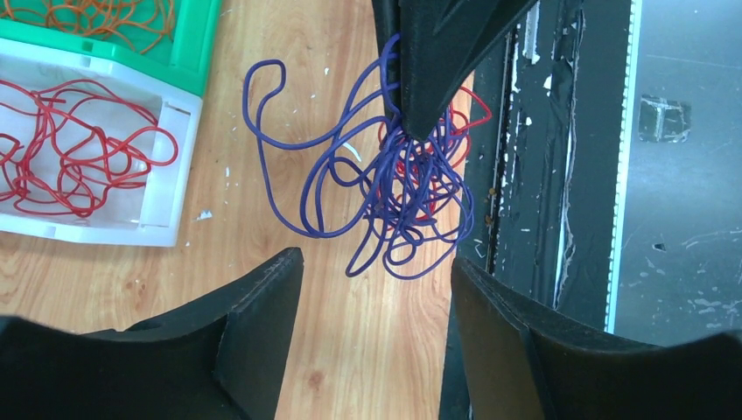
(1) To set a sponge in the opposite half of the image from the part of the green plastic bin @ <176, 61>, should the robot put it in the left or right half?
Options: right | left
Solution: right
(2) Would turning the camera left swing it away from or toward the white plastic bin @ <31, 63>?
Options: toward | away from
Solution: toward
